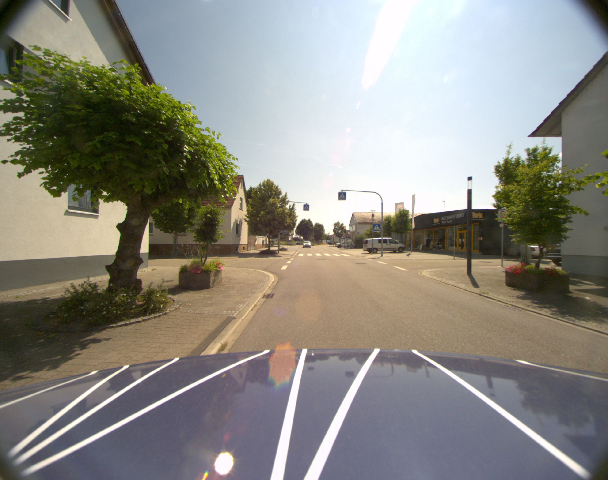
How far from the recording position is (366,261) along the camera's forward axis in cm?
1757

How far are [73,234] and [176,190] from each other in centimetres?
440

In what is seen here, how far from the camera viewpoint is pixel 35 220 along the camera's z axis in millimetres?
5656

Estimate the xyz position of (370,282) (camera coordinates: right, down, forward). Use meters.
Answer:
(2.71, 1.63, 8.77)

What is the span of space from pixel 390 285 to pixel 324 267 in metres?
5.63

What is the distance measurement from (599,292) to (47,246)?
16.4m

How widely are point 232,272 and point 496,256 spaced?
23597 mm

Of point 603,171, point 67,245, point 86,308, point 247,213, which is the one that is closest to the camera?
point 86,308

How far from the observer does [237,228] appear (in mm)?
22515

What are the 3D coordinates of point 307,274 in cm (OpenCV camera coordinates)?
(13, 154, 1044)

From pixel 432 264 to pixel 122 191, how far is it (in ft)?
54.7

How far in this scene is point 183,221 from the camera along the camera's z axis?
57.6 feet

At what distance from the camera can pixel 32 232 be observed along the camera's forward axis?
5596 mm

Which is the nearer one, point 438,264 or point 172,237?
point 438,264

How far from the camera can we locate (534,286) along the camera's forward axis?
6.54 metres

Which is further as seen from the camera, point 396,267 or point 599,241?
point 396,267

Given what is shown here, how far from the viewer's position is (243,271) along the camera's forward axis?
1170 cm

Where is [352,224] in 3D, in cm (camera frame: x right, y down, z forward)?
(1639, -612, 7395)

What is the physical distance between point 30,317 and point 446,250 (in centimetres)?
3062

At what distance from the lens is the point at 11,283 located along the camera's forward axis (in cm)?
518

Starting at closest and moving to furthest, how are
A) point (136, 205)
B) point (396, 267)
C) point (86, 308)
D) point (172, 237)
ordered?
1. point (86, 308)
2. point (136, 205)
3. point (396, 267)
4. point (172, 237)

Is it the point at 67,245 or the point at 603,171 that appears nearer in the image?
the point at 67,245

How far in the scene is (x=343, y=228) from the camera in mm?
67095
